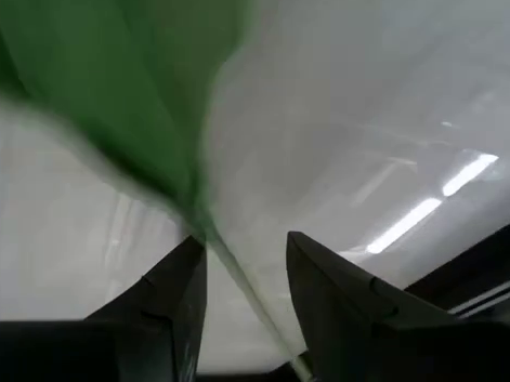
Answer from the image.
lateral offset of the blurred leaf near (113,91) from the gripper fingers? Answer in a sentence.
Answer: It comes to 3.4 centimeters to the left.
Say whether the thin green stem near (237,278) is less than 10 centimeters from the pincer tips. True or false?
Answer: True
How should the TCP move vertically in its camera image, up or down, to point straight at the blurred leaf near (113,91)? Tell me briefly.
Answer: Up, toward the blurred leaf near (113,91).
